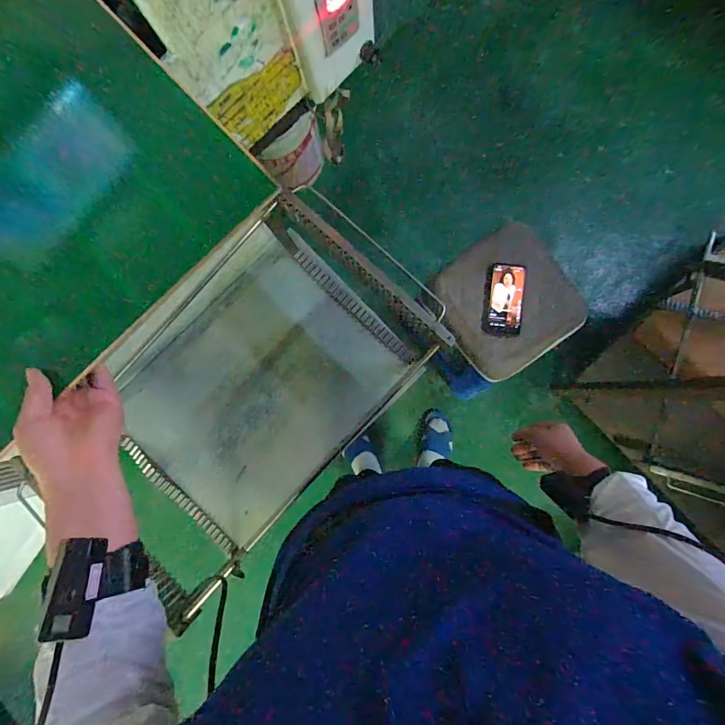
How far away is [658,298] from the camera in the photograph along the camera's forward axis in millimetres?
1368

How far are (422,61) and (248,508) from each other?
1.074 meters

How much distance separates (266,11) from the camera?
0.469 metres

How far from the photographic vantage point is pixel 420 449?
4.562ft

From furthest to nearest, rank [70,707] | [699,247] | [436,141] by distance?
[699,247] > [436,141] > [70,707]

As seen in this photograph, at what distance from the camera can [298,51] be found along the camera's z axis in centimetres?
53.8

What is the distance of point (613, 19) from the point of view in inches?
29.22

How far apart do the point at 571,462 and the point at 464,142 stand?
2.471 feet

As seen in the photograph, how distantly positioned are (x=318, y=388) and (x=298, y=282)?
0.246 metres

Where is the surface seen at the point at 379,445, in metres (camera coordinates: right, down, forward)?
(0.057, 0.283, 1.392)

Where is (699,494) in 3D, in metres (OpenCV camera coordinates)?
(0.766, 0.300, 0.921)

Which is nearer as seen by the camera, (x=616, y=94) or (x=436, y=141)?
(x=616, y=94)

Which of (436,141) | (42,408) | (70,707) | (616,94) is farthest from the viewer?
(436,141)

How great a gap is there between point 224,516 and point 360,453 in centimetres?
56.2

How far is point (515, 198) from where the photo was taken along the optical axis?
3.002 feet

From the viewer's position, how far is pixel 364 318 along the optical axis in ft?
2.960

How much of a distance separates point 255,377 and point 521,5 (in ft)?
3.029

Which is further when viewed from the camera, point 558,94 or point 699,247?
point 699,247

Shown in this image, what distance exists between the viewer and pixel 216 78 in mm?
487

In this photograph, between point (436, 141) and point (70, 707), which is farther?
point (436, 141)

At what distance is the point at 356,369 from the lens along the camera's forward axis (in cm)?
91.4

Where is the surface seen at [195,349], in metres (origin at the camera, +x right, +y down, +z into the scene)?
(-0.384, -0.030, 0.935)

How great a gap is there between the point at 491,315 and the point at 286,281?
1.600ft
